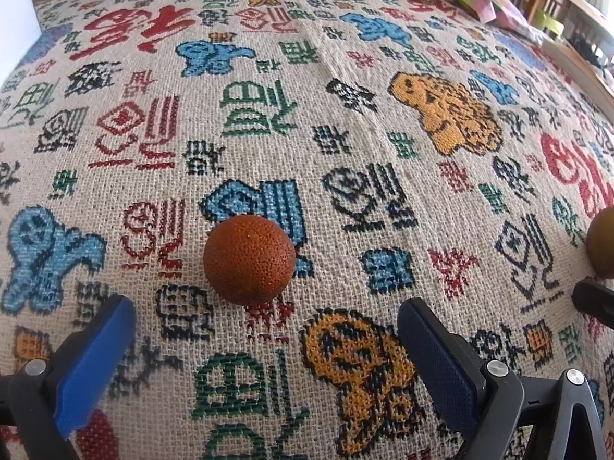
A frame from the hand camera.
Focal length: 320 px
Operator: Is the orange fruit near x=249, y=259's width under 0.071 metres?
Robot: yes
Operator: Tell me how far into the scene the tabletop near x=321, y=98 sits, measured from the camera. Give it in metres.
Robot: about 0.190 metres
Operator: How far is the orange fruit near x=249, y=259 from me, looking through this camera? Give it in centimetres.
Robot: about 10.0 centimetres
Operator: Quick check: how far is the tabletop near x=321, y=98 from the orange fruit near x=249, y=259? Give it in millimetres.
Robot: about 130 millimetres
